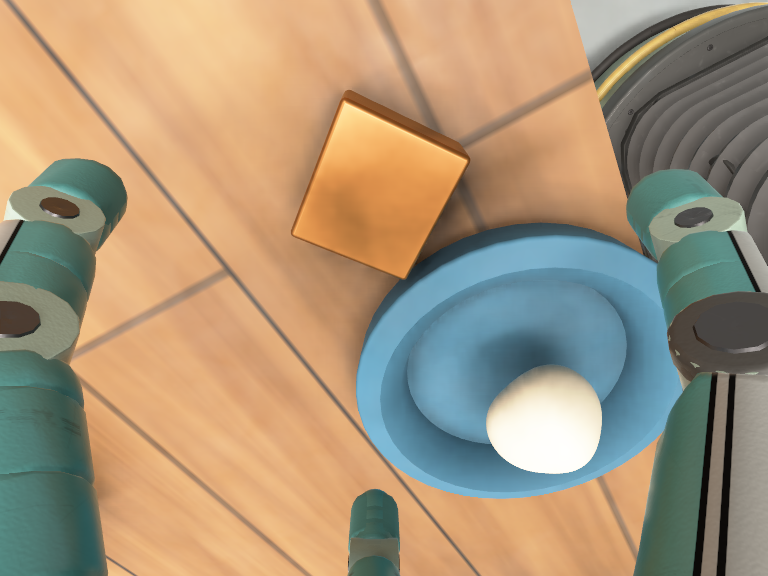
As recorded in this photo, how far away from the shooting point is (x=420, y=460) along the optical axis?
23.9 centimetres

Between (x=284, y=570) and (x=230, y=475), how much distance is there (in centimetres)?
10.9

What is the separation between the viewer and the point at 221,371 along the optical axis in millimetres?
238

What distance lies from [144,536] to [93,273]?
0.299 metres

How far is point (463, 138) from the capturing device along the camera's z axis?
180mm

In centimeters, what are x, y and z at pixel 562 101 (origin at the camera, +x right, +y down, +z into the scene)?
(6.9, -7.2, 17.4)

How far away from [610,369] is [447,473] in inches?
4.02

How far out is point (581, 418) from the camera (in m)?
0.181

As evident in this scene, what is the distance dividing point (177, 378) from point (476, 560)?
249mm

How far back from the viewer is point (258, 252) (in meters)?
0.204

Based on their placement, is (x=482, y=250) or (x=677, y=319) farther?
(x=482, y=250)

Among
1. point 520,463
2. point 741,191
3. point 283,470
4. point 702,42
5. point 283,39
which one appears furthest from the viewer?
point 702,42

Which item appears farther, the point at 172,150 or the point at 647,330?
the point at 647,330

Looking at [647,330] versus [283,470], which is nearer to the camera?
[647,330]

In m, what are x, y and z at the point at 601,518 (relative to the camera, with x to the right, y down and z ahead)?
(0.147, 0.156, 0.306)

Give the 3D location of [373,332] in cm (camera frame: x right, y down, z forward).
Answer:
(-0.5, 2.0, 20.0)

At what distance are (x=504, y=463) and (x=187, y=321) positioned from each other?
7.34 inches

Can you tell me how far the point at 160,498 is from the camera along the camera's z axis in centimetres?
28.9

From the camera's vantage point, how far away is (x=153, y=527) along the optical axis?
0.304 m

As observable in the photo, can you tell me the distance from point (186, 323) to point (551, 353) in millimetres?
183

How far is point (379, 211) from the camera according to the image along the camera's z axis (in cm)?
16.8

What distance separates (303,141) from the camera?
0.180 meters

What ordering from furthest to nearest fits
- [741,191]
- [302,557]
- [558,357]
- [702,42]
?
[702,42]
[741,191]
[302,557]
[558,357]
